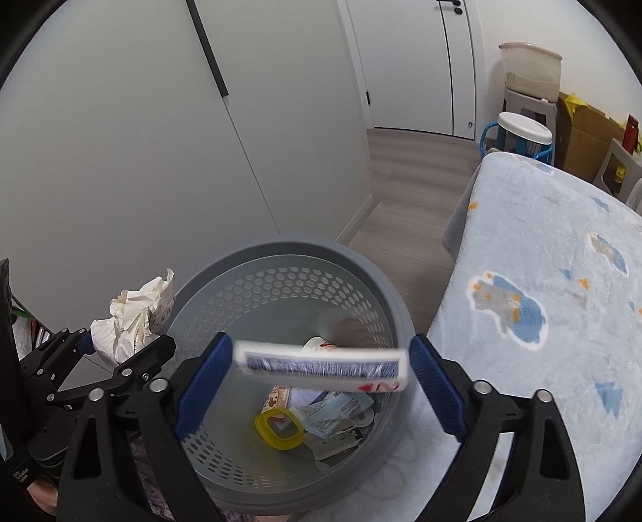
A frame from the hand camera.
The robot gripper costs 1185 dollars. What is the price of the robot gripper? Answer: 1185 dollars
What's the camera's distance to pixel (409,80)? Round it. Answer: about 121 centimetres
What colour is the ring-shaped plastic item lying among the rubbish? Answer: Yellow
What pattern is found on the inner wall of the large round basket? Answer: Rows of small holes
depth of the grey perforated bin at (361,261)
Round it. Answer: about 22 centimetres
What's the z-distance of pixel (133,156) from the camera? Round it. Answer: about 27 centimetres
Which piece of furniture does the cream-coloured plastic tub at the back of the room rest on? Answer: A grey stool
